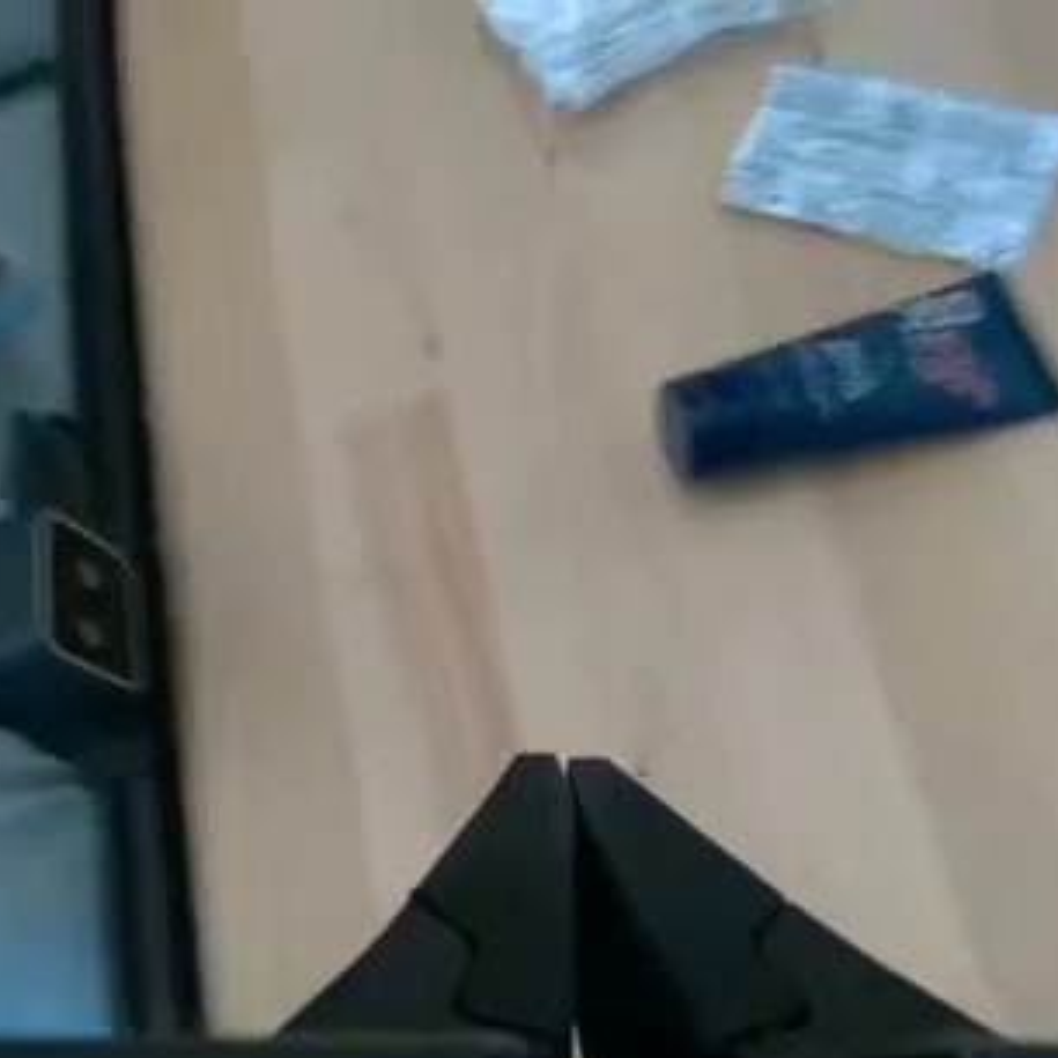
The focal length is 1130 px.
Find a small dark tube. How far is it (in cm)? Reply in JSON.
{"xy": [931, 369], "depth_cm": 29.6}
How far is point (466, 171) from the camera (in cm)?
37.0
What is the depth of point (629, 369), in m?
0.331
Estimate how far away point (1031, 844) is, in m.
0.264
